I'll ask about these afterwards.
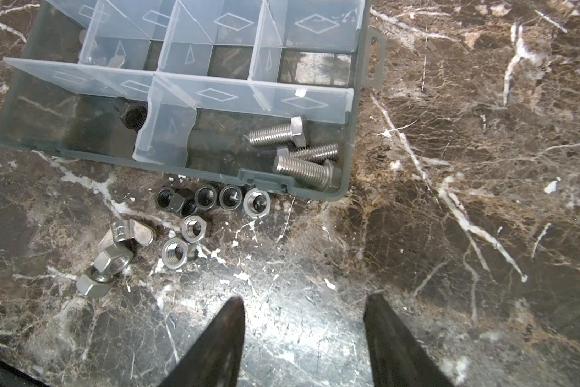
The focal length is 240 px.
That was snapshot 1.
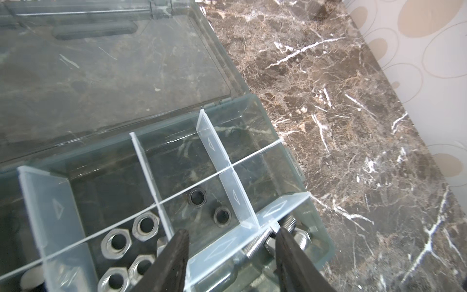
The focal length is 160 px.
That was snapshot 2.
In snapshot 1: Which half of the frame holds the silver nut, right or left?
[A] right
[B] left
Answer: B
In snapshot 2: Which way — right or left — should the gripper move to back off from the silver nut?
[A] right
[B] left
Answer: A
